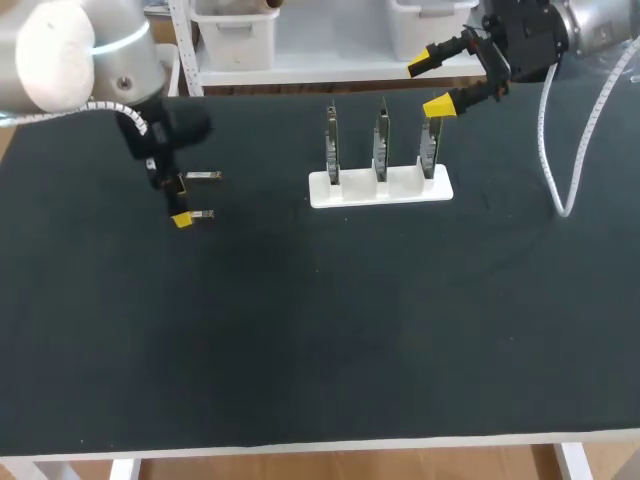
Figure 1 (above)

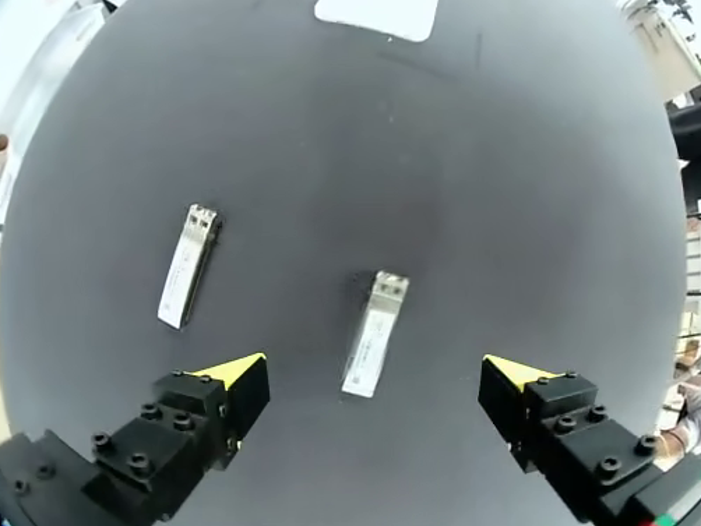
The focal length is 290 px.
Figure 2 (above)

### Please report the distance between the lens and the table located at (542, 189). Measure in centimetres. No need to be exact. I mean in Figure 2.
It's roughly 15 cm from the lens.

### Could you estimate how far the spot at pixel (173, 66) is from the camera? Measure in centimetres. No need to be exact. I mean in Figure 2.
About 14 cm from the camera.

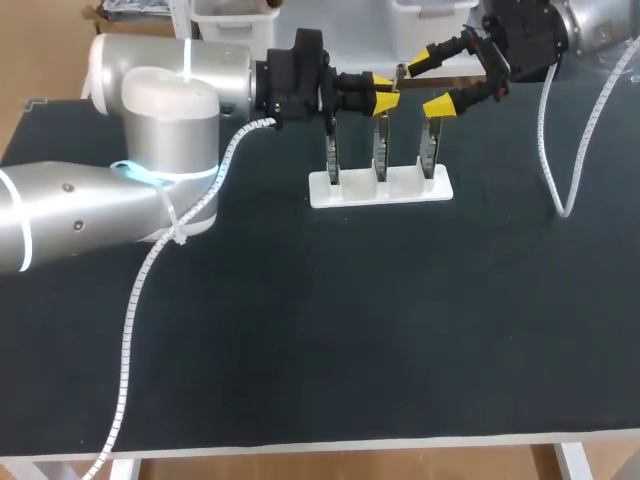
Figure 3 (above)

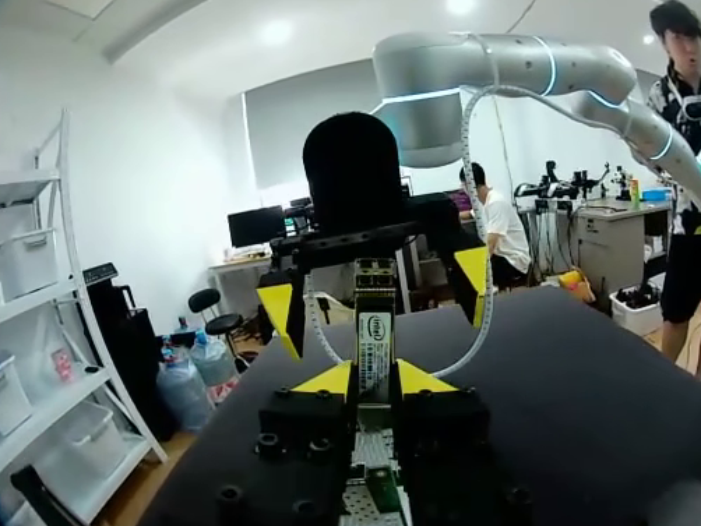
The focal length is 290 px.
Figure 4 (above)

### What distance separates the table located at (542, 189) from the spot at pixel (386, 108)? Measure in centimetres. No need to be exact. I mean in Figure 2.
11 cm or so.

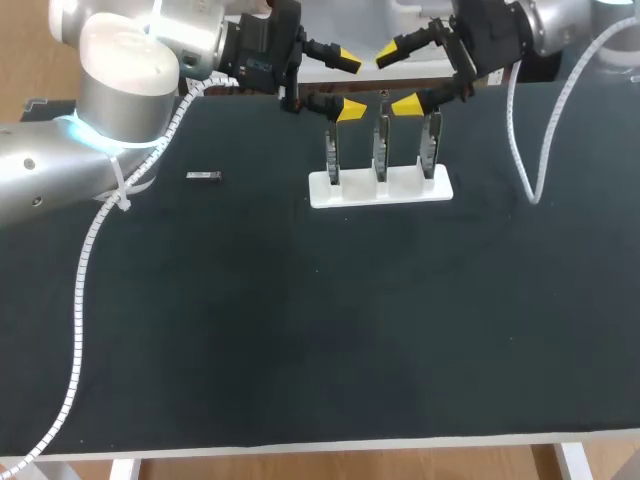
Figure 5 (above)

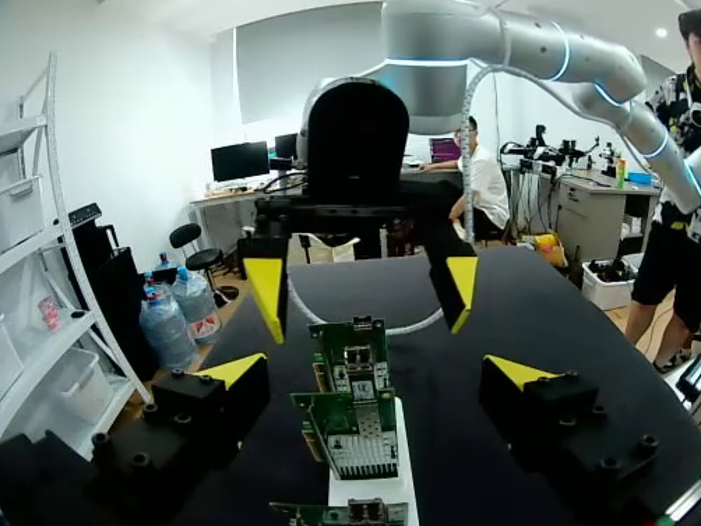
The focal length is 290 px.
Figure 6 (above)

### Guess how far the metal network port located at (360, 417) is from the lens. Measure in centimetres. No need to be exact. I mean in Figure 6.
About 17 cm from the camera.

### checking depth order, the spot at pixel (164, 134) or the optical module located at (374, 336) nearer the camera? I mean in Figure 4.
It's the optical module located at (374, 336).

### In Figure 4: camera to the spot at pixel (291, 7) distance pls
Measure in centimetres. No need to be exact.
It's about 156 cm away.

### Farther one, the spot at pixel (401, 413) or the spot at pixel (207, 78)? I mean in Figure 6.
The spot at pixel (207, 78), it's more distant.

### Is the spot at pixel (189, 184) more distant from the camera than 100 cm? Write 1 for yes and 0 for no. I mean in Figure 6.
1

